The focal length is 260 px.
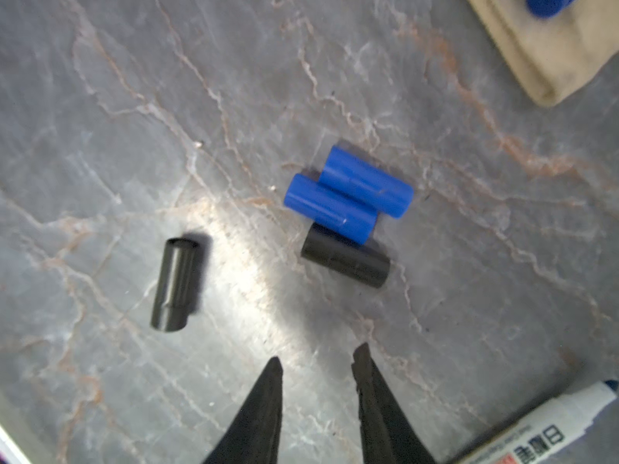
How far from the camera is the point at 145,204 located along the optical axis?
113 millimetres

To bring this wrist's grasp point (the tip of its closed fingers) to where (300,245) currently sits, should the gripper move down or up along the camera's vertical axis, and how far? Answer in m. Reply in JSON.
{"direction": "up", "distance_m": 0.042}

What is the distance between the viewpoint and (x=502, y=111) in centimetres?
9.6

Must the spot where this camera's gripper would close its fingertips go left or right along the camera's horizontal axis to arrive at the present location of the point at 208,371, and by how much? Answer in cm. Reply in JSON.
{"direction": "left", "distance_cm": 5.0}

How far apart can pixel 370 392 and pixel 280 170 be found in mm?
79

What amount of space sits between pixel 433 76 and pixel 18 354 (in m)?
0.218

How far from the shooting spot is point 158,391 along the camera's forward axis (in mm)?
130

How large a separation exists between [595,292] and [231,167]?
16.2 cm

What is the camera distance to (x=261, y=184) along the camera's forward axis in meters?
0.107

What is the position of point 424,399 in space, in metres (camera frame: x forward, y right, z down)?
(0.121, 0.054, 0.073)

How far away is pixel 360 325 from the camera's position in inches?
4.59

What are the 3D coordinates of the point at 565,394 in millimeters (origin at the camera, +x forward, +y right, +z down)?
(113, 114, 68)

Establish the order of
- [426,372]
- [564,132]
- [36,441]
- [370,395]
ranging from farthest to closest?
[36,441]
[426,372]
[564,132]
[370,395]

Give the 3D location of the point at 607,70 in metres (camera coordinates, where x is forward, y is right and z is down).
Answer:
(0.091, 0.112, -0.057)

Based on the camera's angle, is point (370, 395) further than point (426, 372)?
No

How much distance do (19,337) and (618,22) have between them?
272 millimetres

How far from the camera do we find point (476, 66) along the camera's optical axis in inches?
3.68

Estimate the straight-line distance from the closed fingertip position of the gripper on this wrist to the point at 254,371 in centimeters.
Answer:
4.2

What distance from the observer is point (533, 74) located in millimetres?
89

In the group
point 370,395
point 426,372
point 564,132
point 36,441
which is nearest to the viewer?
point 370,395

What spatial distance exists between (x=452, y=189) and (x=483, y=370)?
0.259 ft

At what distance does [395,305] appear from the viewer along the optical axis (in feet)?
0.373

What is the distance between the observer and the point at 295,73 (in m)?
0.099

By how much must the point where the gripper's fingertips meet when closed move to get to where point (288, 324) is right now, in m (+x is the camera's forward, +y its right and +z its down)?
(0.023, -0.012, -0.009)

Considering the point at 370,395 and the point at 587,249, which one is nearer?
the point at 370,395

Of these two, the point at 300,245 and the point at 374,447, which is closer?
the point at 374,447

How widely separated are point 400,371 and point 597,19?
14.5cm
